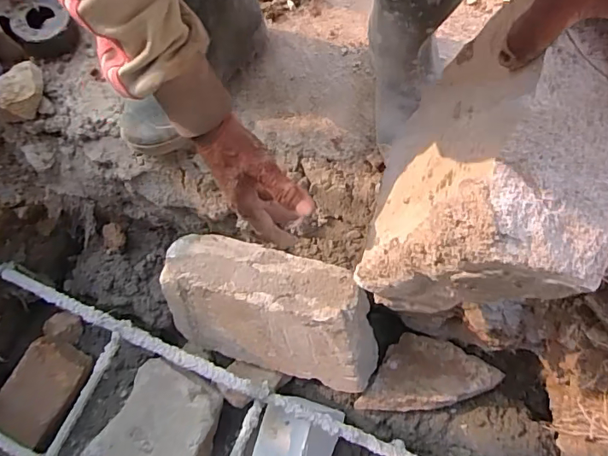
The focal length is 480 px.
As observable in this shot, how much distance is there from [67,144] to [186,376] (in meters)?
0.420

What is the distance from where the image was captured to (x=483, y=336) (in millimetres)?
781

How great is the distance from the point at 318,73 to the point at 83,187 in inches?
16.49

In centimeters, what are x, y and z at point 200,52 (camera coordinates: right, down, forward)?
(-8.9, -15.1, 42.0)

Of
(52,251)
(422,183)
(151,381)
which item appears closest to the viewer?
(422,183)

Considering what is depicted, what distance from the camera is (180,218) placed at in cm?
80.3

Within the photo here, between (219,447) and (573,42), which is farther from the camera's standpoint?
(219,447)

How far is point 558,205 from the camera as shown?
0.309 metres

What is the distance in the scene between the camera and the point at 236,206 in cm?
48.4

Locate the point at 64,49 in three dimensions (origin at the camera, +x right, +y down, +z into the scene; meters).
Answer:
(-0.374, -0.278, 0.772)

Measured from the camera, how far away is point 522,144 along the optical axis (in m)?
0.300

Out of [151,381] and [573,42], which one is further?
[151,381]

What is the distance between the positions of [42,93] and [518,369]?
2.980 feet

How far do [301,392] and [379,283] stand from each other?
0.477m

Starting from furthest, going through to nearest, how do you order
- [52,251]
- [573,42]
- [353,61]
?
1. [52,251]
2. [353,61]
3. [573,42]

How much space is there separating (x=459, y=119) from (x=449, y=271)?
121mm

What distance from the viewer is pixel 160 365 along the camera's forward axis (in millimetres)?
826

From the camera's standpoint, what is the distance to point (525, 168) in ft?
1.018

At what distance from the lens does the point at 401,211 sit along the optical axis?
0.437 m

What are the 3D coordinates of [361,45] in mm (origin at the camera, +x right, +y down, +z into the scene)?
(89, -280, 740)

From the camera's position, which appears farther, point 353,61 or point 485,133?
point 353,61

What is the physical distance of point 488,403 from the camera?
811 mm

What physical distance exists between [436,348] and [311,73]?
1.667ft
